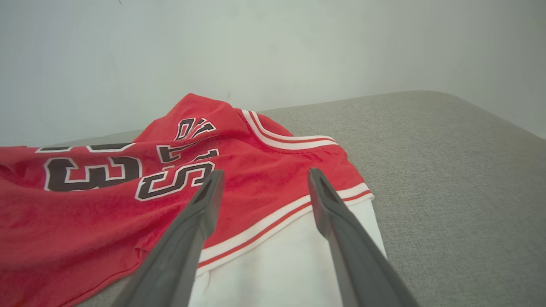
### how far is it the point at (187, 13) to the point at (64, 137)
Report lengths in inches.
approx. 22.1 in

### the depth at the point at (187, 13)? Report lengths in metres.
approx. 0.464 m

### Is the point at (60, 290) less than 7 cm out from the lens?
no

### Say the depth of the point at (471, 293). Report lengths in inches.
approx. 5.0 in

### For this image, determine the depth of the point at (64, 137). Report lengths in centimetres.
approx. 63.6 cm

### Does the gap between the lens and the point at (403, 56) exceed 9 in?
yes

